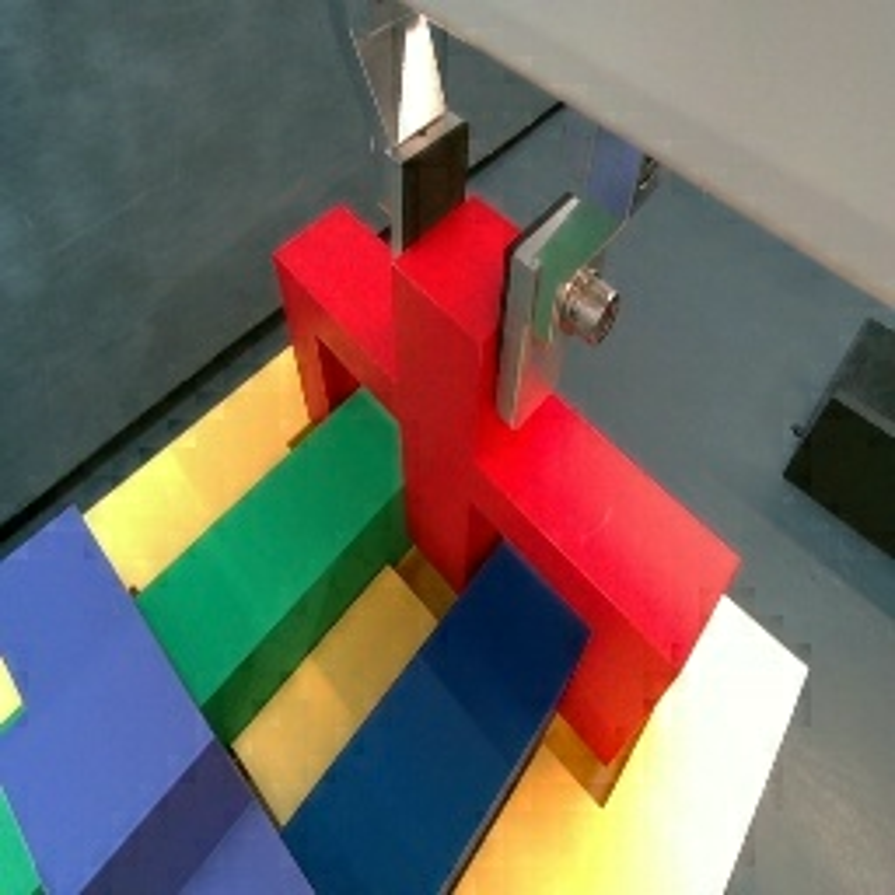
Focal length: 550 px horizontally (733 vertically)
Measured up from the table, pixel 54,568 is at 96 mm.
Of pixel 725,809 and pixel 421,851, pixel 421,851 is higher.
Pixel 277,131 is 64 mm above the table.
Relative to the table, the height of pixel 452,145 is 168 mm.
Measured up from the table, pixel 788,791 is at 0 mm.
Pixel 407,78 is 180 mm above the table.
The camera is 234 mm above the table.
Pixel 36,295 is 56 mm above the table.
